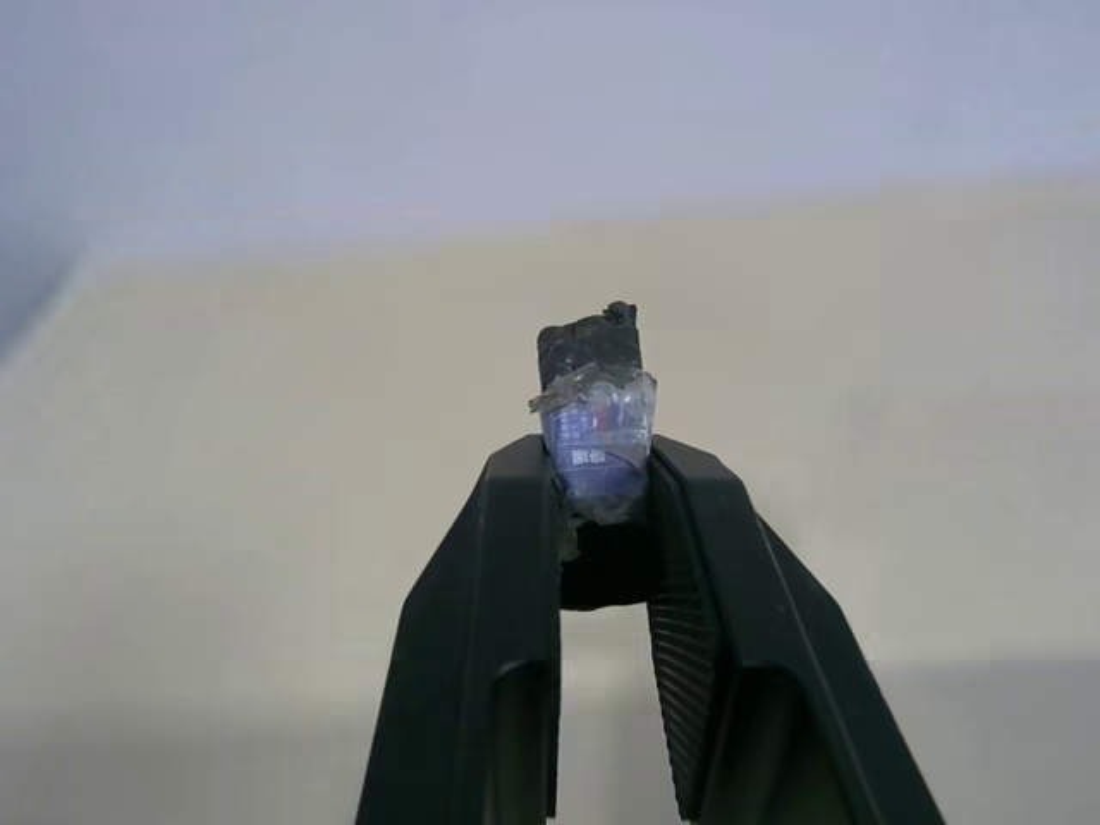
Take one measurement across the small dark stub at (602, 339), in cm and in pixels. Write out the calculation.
Real size ≈ 1.4 cm
Edges: (539, 354), (638, 332)
Apparent size = √((638 - 539)² + (354 - 332)²) = 101 px
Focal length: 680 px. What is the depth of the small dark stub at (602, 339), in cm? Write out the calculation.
Depth = focal length × real size / apparent size = 680 × 1.4 / 101 = 9.4 cm
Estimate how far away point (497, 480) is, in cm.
7.9
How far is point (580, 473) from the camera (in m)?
0.087
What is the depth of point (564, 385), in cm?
9.0
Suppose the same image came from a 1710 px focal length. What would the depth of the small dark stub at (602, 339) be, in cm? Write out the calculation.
Depth = focal length × real size / apparent size = 1710 × 1.4 / 101 = 23.7 cm
